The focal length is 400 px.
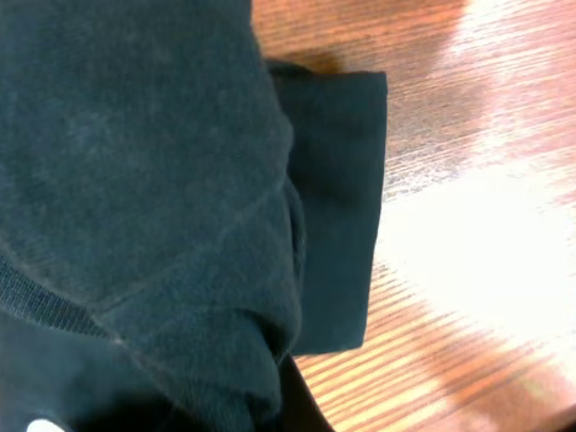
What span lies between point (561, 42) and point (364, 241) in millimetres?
172

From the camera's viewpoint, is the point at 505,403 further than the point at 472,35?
Yes

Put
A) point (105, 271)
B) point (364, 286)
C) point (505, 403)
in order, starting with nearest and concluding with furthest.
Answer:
1. point (105, 271)
2. point (364, 286)
3. point (505, 403)

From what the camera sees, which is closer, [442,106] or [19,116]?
[19,116]

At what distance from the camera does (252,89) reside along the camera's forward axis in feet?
0.34

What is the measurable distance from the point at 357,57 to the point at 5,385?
0.23 metres

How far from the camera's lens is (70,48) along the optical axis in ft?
0.28

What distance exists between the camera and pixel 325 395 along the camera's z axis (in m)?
0.25

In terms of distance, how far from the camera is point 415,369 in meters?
0.28

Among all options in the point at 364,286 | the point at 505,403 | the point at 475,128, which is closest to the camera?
the point at 364,286

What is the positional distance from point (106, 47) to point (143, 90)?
13mm

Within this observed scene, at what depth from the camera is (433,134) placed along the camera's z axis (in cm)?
23.2

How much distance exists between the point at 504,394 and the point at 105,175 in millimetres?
348

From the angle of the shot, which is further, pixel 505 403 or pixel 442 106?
pixel 505 403

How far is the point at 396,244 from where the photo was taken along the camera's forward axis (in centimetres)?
24.3

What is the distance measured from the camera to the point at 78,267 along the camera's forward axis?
0.09 meters

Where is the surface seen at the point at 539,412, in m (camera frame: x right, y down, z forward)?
(0.208, 0.164, 0.349)

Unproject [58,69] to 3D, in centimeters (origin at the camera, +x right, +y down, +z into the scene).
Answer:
(-5.3, -3.4, 8.7)

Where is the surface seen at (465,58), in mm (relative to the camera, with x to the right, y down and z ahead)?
(96, -86, 227)

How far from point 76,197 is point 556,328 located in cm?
36.0

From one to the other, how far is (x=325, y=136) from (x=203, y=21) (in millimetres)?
98

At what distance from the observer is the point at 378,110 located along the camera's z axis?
19.1 centimetres

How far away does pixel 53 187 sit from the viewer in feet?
0.29
